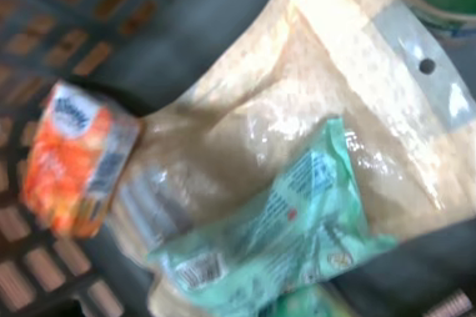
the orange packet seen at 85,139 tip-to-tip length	7.8 centimetres
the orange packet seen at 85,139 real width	4.9 centimetres
